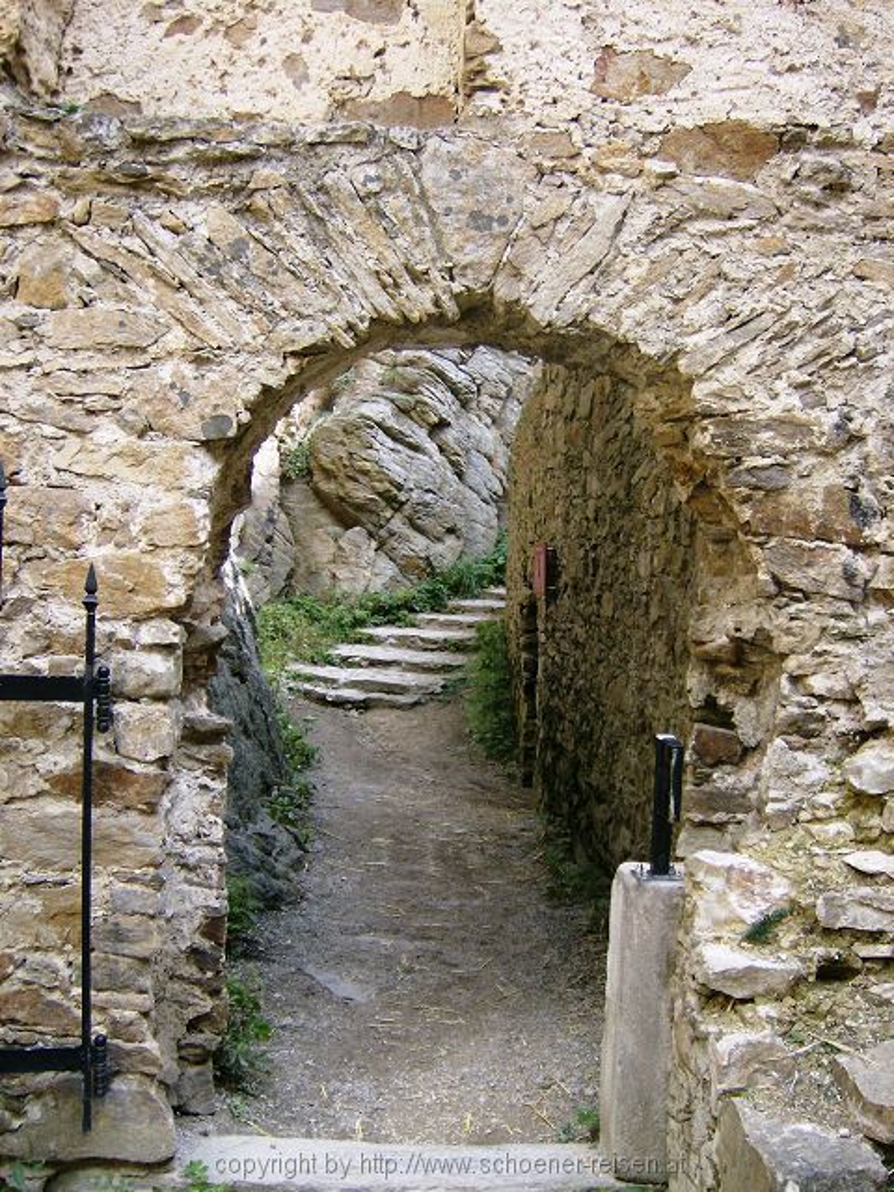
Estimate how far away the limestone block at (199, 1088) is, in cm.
330.9
